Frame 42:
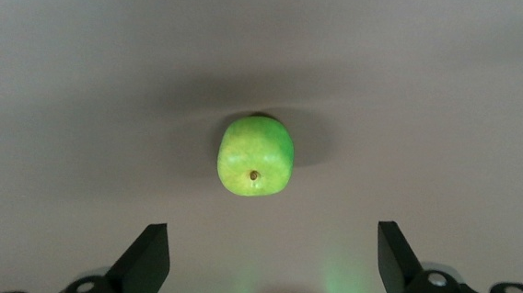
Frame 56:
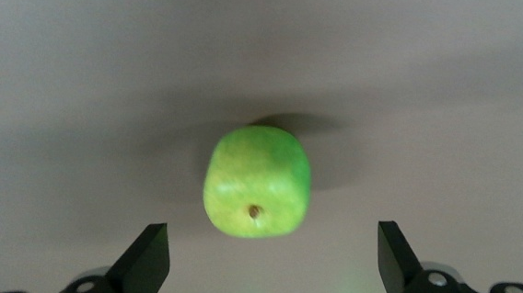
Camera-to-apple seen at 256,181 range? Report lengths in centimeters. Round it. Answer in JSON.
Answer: {"result_cm": 23}
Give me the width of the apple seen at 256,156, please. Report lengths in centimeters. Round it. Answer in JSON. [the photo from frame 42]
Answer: {"result_cm": 8}
